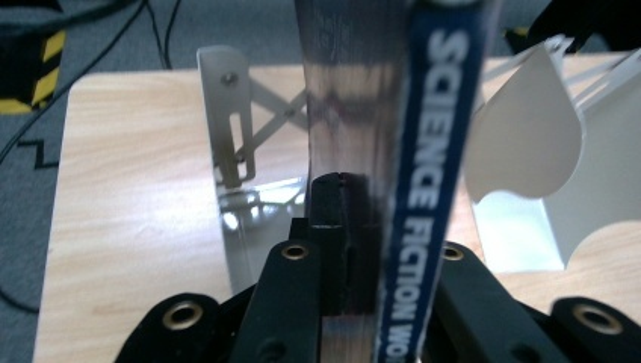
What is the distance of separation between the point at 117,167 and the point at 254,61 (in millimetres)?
956

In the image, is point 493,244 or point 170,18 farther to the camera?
point 170,18

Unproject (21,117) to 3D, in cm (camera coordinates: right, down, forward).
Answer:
(-87.1, -19.0, 94.9)

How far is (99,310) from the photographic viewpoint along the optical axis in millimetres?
255

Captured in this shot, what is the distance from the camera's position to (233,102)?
0.197 m

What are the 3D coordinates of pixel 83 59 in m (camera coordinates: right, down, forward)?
(-0.774, -0.400, 1.062)

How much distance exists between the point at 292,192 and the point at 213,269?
9.8 centimetres

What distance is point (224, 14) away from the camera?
4.038 feet

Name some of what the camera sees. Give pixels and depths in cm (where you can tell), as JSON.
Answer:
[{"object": "bookend", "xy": [531, 152], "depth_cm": 24.3}, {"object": "rack", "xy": [230, 123]}, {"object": "magazine", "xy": [427, 188], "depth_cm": 4.2}]

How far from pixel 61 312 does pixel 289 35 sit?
1.184 metres

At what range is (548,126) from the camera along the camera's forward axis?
0.227 metres

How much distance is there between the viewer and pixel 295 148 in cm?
33.7

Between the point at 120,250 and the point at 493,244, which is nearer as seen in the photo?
the point at 120,250

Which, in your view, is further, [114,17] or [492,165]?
[114,17]

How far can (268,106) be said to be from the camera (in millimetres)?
217

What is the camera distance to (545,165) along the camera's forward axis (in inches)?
9.14

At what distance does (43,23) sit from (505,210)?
4.753 feet

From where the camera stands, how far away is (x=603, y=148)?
0.958ft
